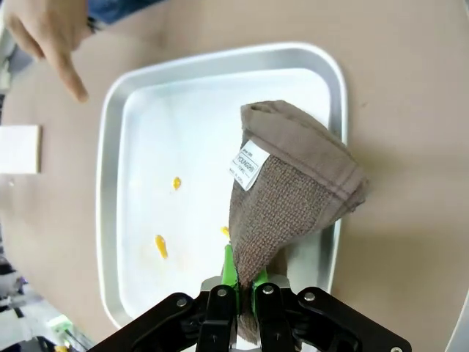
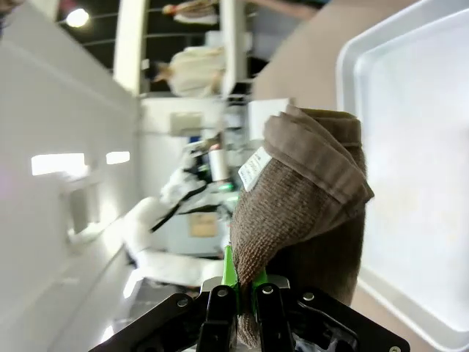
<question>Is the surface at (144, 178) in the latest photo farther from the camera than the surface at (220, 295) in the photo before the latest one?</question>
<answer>Yes.</answer>
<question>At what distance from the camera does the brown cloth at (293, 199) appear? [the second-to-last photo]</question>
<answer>4.4 in.</answer>
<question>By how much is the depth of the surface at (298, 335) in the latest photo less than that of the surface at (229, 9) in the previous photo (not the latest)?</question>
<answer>6.8 in.</answer>
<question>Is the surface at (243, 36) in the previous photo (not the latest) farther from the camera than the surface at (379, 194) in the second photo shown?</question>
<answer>No.</answer>
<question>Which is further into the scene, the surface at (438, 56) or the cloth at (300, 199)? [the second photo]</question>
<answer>The surface at (438, 56).</answer>
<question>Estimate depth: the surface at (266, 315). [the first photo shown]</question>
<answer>3.3 in.</answer>
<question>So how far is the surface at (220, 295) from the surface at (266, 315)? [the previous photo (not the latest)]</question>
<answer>0.8 in.</answer>
